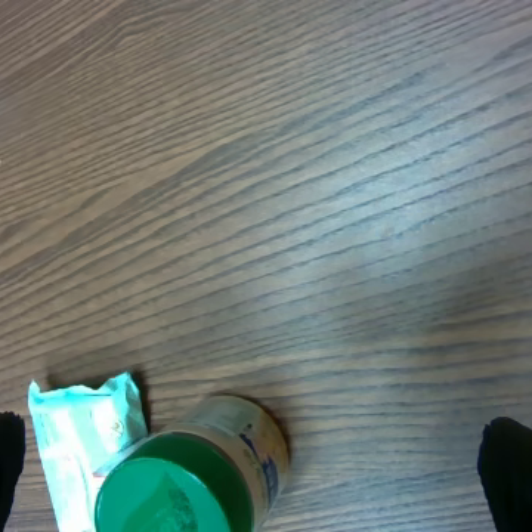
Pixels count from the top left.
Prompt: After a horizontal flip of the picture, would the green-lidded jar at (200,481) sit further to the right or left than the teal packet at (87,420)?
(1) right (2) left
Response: 2

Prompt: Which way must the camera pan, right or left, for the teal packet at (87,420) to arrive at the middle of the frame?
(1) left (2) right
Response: 1

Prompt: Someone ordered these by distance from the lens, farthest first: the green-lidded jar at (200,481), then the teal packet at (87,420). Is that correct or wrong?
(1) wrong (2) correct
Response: 1

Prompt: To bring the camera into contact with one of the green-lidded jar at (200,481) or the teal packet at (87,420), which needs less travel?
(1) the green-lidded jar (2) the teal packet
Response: 1

